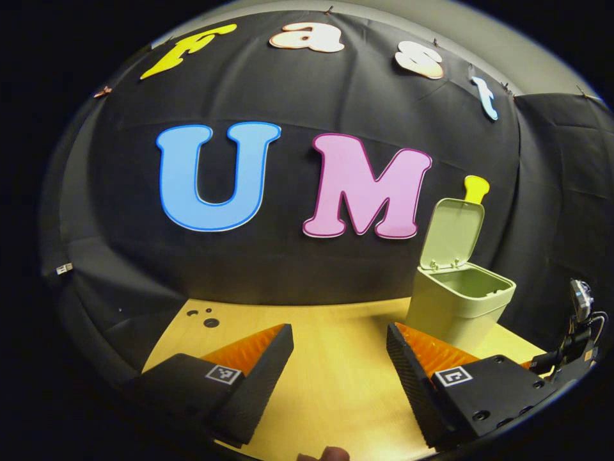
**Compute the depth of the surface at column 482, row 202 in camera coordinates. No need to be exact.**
57 centimeters.

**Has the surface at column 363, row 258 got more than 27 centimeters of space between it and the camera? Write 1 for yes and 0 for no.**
1

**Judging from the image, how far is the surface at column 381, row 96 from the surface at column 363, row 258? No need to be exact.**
57 centimeters.

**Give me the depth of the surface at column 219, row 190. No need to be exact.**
50 centimeters.

